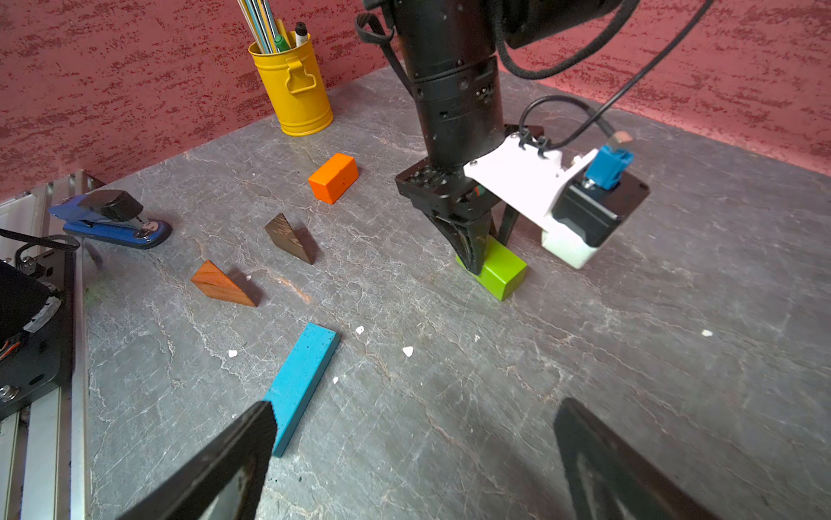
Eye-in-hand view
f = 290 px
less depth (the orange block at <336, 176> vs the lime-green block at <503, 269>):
lime-green block
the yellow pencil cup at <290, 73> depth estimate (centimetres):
42
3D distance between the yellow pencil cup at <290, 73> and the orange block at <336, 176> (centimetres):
18
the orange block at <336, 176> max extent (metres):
0.07
